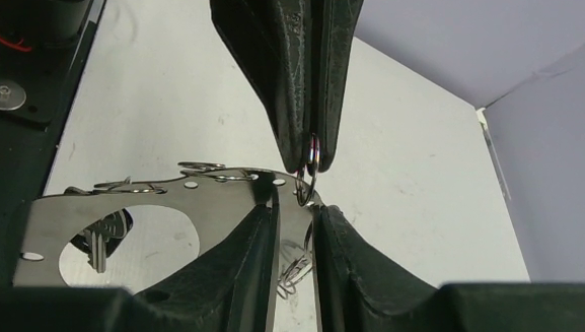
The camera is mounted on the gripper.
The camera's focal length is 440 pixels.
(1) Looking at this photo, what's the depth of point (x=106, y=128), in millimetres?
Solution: 386
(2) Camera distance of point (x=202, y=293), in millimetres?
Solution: 77
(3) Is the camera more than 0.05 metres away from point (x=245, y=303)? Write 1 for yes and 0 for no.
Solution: 1
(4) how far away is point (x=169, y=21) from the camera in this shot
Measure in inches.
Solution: 19.5
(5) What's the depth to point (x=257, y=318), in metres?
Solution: 0.107
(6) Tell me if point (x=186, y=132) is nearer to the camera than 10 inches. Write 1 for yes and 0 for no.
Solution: 0
